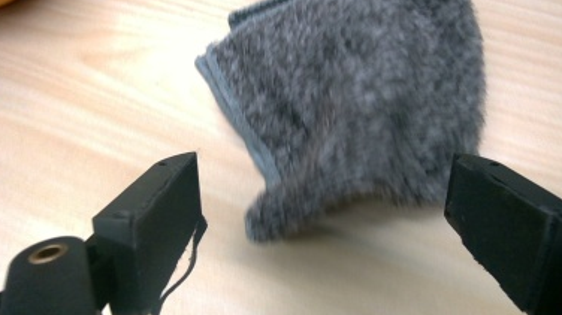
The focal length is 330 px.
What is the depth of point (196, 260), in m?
0.163
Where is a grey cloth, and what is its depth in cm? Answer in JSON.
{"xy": [360, 103], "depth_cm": 15.0}
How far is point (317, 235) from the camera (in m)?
0.164
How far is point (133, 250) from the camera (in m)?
0.063
